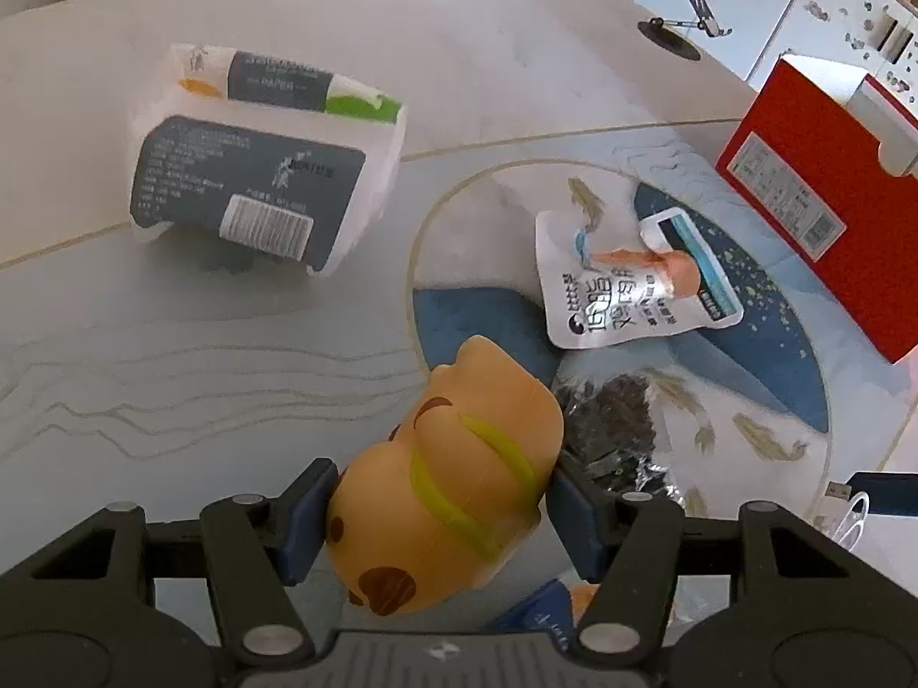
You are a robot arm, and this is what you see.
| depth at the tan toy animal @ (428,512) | 11.8 centimeters |
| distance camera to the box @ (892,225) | 28.8 centimeters |
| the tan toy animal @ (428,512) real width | 3.8 centimeters |
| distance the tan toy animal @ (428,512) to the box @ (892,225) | 36.0 centimeters |
